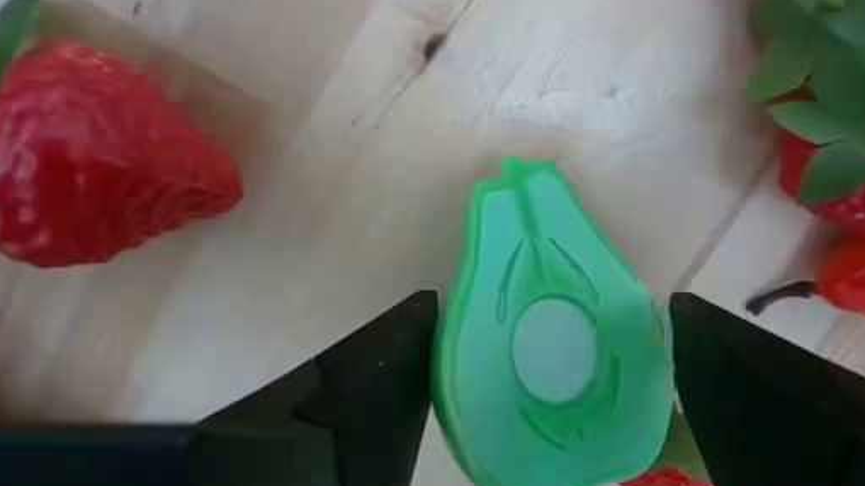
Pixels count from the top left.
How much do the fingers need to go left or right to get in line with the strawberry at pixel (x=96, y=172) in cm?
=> Left by 6.3 cm
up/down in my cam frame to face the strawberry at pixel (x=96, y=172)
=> Up
